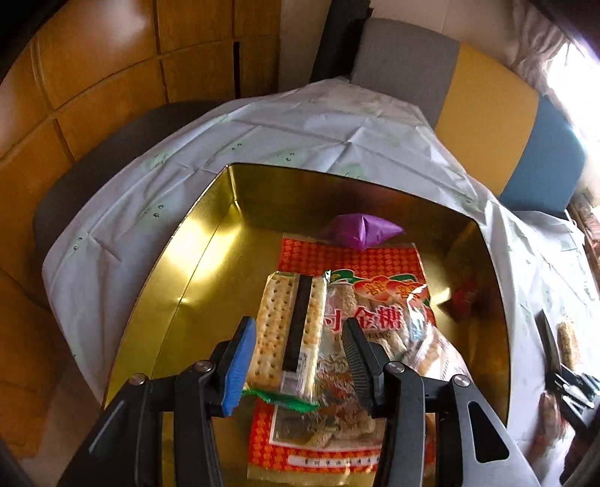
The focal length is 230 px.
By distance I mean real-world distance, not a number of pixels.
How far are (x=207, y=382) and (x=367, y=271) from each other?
0.159m

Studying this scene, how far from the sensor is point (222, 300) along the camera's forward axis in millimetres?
184

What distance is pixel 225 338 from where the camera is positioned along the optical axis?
0.543 ft

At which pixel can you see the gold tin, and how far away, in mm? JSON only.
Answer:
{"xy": [210, 240], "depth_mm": 214}

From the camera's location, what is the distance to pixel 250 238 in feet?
0.720

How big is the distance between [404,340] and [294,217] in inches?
6.14

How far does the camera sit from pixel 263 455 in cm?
11.3

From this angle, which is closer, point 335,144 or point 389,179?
point 389,179

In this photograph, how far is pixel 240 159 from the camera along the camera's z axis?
293 mm

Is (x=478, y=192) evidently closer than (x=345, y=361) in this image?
No

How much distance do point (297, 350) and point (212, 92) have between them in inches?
39.35

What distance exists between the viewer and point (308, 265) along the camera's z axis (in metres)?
0.197

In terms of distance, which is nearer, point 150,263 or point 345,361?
point 345,361

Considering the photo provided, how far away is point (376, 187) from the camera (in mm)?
201

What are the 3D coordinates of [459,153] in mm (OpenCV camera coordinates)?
(611, -408, 642)

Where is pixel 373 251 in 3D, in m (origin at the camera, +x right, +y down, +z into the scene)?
(0.070, -0.009, 0.206)

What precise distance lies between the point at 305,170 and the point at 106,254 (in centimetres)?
23.7

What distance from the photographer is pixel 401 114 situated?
470 mm

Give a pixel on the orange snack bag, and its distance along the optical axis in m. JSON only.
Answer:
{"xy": [342, 426], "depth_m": 0.120}
